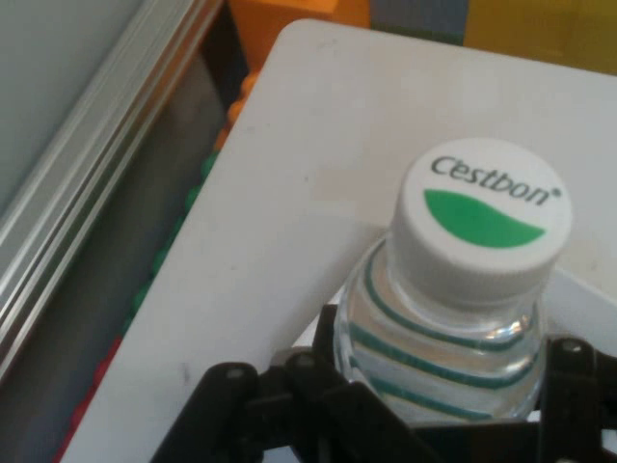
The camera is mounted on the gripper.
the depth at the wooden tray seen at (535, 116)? No wooden tray in view, so I can't say.
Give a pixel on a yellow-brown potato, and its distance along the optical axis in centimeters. I don't see the yellow-brown potato anywhere in the frame.
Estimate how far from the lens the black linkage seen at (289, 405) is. 12.5 centimeters.
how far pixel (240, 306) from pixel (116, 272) 32.9 centimeters.
